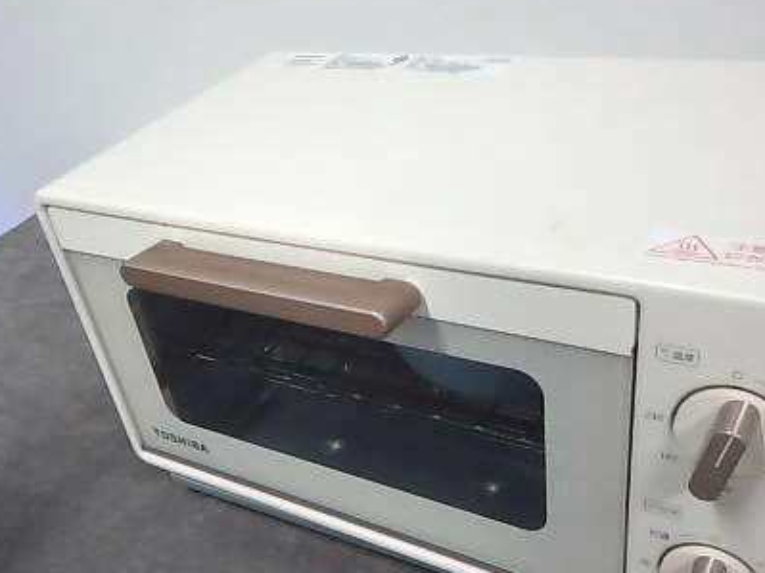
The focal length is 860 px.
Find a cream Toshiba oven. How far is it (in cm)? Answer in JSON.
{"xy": [526, 326], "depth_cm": 30.8}
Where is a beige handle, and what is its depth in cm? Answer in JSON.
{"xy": [296, 294], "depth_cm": 33.5}
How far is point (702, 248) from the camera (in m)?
0.281
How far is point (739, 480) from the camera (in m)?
0.296
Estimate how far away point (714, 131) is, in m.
0.349
